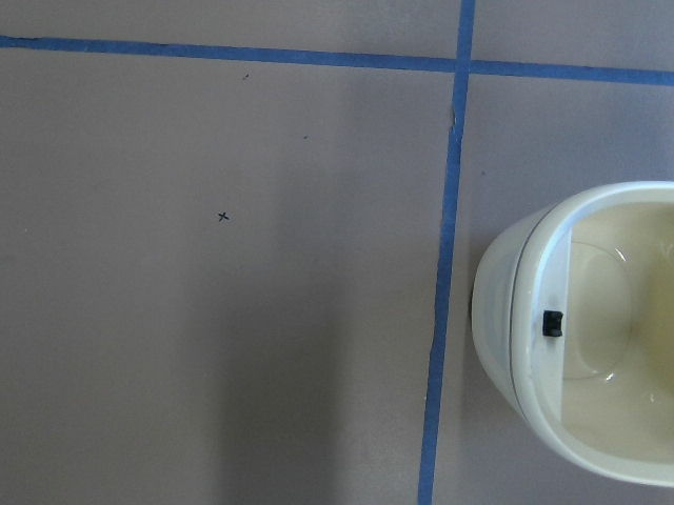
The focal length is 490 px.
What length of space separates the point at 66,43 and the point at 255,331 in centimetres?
27.1

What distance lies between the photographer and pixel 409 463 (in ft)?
1.163

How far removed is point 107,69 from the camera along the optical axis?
379 millimetres

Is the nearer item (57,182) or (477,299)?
(477,299)

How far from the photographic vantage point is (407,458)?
0.355 m

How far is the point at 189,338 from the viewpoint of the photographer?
0.369m

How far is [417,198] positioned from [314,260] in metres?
0.089

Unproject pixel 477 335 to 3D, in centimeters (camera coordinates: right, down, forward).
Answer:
(9.2, 5.6, 32.1)

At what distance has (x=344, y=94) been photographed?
36.5 centimetres

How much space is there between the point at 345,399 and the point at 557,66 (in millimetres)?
289

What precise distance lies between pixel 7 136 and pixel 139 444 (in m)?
0.262

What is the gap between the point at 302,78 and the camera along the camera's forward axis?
368 mm

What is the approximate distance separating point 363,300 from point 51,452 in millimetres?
268

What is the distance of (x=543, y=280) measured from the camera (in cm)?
22.2

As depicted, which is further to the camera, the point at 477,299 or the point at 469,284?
the point at 469,284

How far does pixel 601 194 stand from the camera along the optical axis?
0.699ft

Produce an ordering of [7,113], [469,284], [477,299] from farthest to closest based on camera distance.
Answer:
[7,113], [469,284], [477,299]

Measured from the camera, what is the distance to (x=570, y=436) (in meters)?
0.217

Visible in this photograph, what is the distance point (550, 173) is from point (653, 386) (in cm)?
15.9

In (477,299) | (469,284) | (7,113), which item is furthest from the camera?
(7,113)

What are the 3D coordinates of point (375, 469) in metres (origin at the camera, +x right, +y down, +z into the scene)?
(0.027, 0.160, 0.356)

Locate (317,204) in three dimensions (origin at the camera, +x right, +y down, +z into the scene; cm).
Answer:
(-1.6, -3.5, 36.5)

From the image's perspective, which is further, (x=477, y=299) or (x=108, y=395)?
(x=108, y=395)
